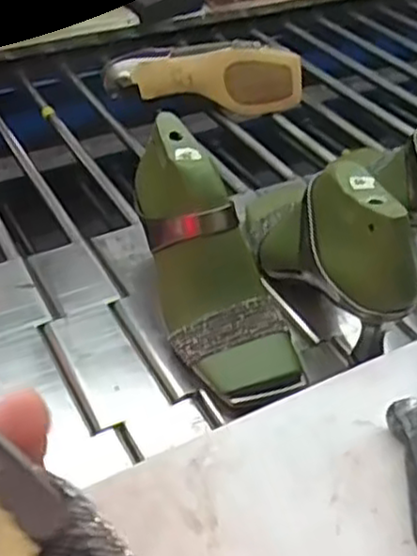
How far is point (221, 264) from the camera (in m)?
0.528
